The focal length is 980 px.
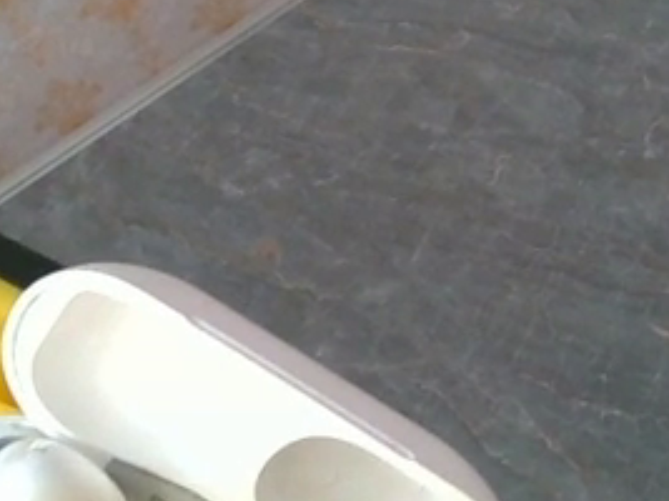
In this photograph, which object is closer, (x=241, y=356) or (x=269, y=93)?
(x=241, y=356)

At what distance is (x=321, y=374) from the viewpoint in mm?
103

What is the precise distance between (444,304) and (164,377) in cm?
42.1

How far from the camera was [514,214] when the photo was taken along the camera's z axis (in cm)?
54.0

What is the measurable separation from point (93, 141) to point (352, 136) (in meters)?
0.186

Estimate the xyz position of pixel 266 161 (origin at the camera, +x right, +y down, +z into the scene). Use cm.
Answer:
(-4.2, -5.6, 61.5)

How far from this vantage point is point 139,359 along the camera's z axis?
4.09 inches

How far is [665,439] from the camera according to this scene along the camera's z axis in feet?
1.451

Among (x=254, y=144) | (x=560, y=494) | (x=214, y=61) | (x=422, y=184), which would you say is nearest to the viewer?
(x=560, y=494)

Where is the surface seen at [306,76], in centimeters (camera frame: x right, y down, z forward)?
(-1.8, -11.7, 65.3)

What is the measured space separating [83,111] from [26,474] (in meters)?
0.689

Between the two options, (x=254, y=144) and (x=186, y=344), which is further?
(x=254, y=144)

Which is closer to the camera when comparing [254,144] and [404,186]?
[404,186]

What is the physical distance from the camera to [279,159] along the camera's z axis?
61.2cm

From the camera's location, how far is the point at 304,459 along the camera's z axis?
10.1 centimetres

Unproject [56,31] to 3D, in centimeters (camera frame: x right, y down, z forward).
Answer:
(-19.9, -15.8, 70.2)

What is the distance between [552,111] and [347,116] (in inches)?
5.05

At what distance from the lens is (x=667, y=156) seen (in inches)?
21.09

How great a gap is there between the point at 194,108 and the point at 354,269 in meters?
0.190

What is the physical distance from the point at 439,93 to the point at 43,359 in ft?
1.725

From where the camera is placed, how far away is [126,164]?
2.122 feet

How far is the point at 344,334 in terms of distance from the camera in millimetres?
522

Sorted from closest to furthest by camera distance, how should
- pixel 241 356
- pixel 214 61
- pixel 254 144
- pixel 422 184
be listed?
pixel 241 356
pixel 422 184
pixel 254 144
pixel 214 61
